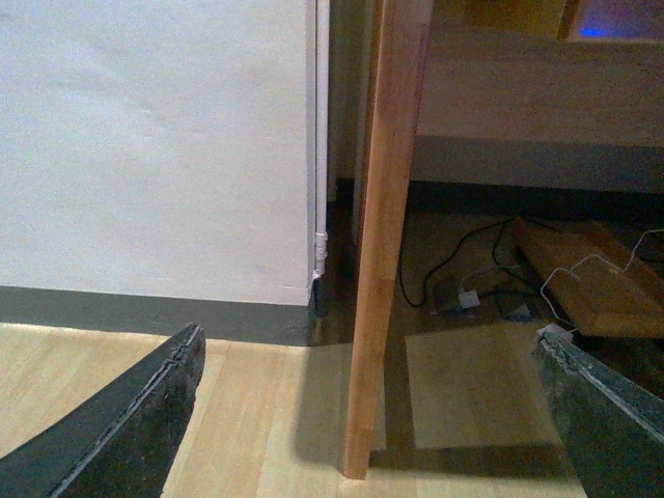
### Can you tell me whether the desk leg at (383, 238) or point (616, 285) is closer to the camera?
desk leg at (383, 238)

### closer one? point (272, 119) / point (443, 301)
point (272, 119)

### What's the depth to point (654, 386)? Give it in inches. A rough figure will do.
35

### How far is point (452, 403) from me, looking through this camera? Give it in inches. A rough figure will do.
32

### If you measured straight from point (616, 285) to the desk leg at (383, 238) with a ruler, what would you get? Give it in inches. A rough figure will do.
32

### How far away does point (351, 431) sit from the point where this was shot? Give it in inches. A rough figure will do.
23

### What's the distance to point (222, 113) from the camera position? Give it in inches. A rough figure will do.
26

